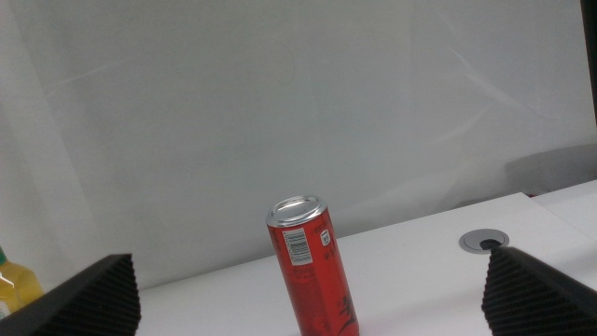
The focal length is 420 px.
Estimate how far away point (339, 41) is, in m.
0.552
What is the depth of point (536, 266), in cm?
10.1
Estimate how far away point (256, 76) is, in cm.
55.2
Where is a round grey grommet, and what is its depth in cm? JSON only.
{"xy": [485, 242], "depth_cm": 49.5}
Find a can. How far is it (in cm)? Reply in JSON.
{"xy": [312, 266], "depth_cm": 34.5}
